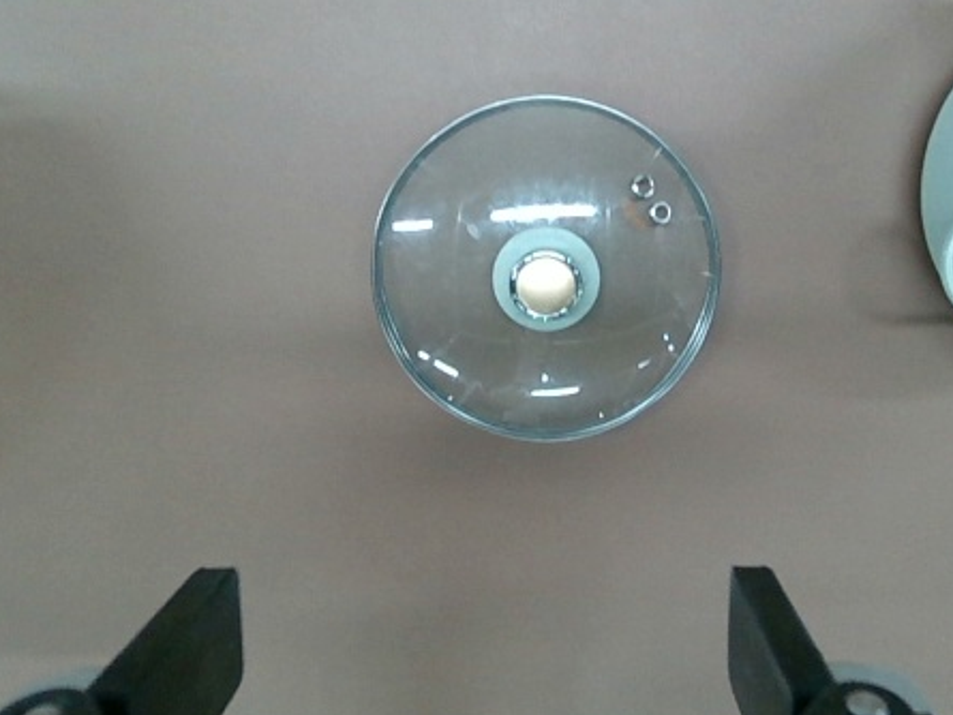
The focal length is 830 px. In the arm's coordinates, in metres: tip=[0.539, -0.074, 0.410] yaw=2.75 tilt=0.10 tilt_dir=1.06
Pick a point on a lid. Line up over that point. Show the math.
Lid: pixel (545, 264)
Where the gripper would land: (530, 261)
Offset right in the image ≈ 0.008 m
Offset up in the image ≈ -0.002 m
Image right, in the arm's axes = (cos(yaw), sin(yaw)) = (cos(2.75), sin(2.75)) = (-0.924, 0.382)
Image up, in the arm's axes = (-sin(yaw), cos(yaw)) = (-0.382, -0.924)
Move = offset right * image right + offset up * image up = 0.008 * (-0.924, 0.382) + (-0.002) * (-0.382, -0.924) = (-0.007, 0.005) m
New position = tip + move = (0.539, -0.074) + (-0.007, 0.005) = (0.532, -0.069) m
Distance to move = sqrt((-0.007)^2 + 0.005^2) = 0.009 m
Lined up to begin with (within 0.02 m)? 0.009 < 0.02, so yes
